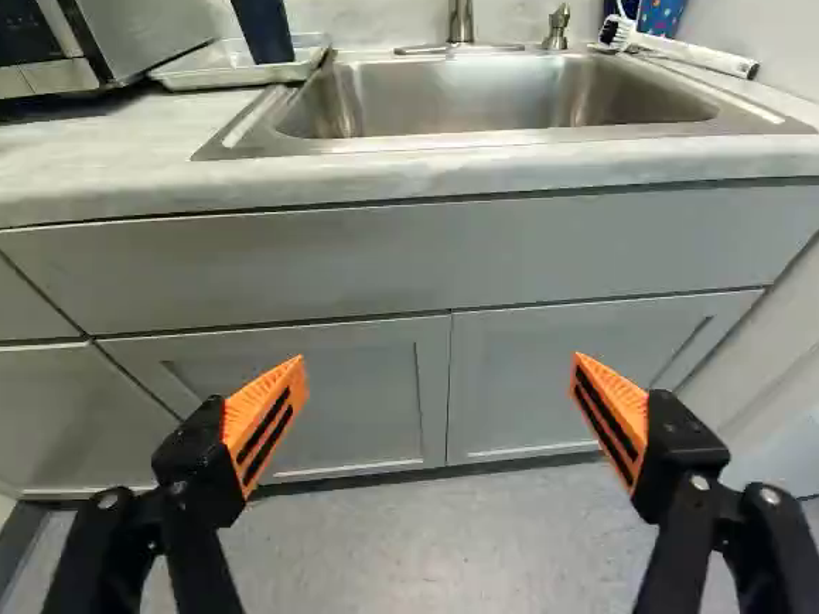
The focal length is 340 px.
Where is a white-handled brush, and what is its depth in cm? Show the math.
Position in the image: (618, 34)
Opposite edges: (601, 28), (753, 78)
Size in the image = √((753 - 601)² + (78 - 28)²) = 160 px
Actual size ≈ 28.0 cm
Distance = focal length × actual size / size in the image = 340 × 28.0 / 160 = 59.5 cm
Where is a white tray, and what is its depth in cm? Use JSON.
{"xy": [232, 68], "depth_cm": 46.5}
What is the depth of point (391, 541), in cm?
76.5
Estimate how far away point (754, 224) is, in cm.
38.7
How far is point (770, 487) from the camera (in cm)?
10.3
